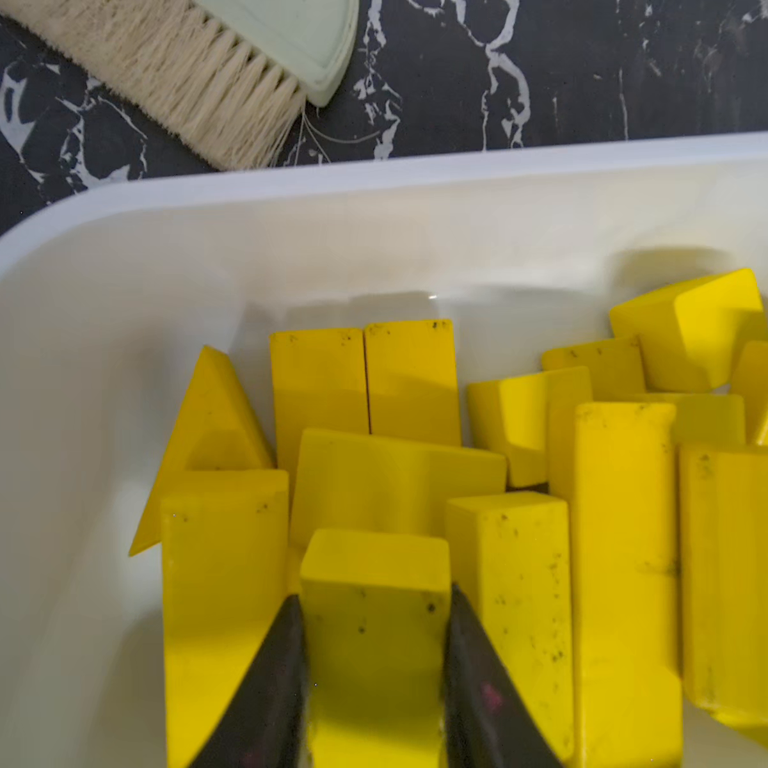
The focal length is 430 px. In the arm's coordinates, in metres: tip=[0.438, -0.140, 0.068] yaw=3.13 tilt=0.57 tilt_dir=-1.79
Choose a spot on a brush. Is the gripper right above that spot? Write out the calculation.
Brush: at (205, 81)
Where the gripper would land: (375, 618)
Error right in the image: about -0.051 m
Error up in the image: about 0.146 m
Image right, in the arm's axes = (cos(yaw), sin(yaw)) = (cos(3.13), sin(3.13)) = (-1.000, 0.012)
Image up, in the arm's axes = (-sin(yaw), cos(yaw)) = (-0.012, -1.000)
Move = error right * image right + error up * image up = -0.051 * (-1.000, 0.012) + 0.146 * (-0.012, -1.000) = (0.049, -0.147) m
New position = tip + move = (0.438, -0.140) + (0.049, -0.147) = (0.487, -0.287) m
Length of the move = sqrt(0.049^2 + (-0.147)^2) = 0.155 m
Lined up (within 0.02 m)? 0.155 >= 0.02, so no
